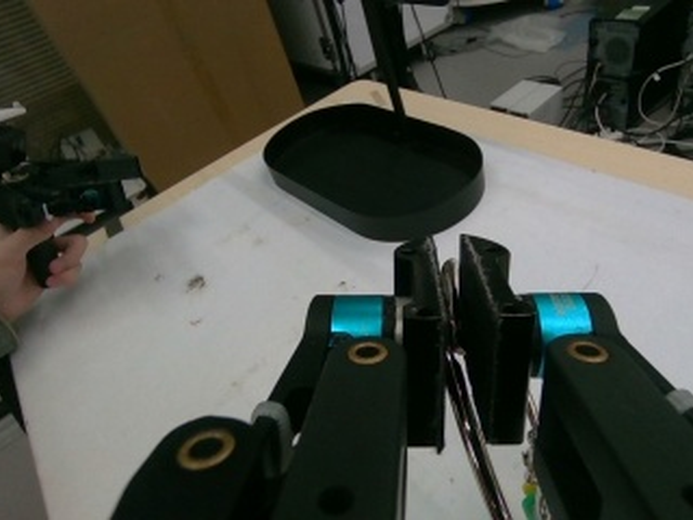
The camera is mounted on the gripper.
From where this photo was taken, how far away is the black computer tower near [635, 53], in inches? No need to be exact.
57 inches
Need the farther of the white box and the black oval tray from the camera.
The white box
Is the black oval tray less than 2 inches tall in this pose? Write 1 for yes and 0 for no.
1
